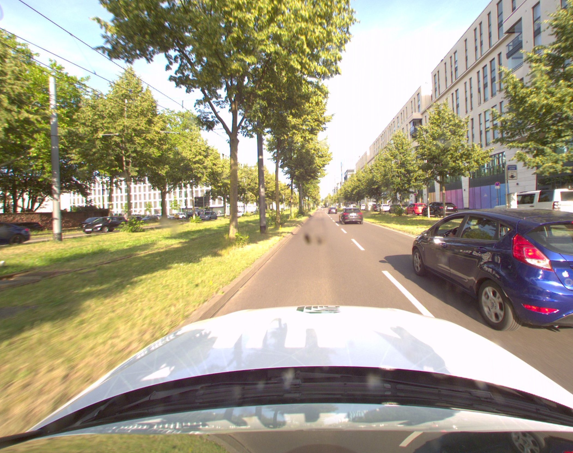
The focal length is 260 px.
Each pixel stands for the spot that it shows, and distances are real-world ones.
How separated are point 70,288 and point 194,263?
2.49m

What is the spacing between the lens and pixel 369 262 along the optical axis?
274 inches

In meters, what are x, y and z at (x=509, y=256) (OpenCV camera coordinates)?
(2.52, 0.34, 2.76)

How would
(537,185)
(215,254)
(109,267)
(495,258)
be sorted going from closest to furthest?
(495,258)
(109,267)
(215,254)
(537,185)

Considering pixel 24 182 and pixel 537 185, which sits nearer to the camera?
pixel 537 185

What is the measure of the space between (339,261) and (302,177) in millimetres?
25200

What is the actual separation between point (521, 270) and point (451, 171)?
711 inches

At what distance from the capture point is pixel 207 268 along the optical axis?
6.65 meters

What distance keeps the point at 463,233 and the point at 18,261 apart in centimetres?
1252

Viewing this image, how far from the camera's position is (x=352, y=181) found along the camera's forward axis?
187ft

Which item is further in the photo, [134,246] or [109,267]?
[134,246]

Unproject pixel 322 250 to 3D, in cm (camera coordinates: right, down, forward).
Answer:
(130, 80, 921)

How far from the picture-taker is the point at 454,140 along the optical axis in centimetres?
1572

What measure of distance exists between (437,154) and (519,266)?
17.3 meters

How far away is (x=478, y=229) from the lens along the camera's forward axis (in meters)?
3.44

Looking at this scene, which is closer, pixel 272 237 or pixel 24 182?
pixel 272 237

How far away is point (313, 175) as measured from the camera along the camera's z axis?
26.7 m

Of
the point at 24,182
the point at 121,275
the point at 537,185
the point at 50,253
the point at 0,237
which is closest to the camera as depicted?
the point at 121,275

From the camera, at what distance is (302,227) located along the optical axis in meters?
19.7

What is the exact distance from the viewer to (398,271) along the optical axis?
588 cm

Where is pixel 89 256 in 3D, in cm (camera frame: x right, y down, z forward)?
(-657, 95, 982)

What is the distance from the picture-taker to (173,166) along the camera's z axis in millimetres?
29882

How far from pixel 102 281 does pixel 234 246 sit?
363 centimetres
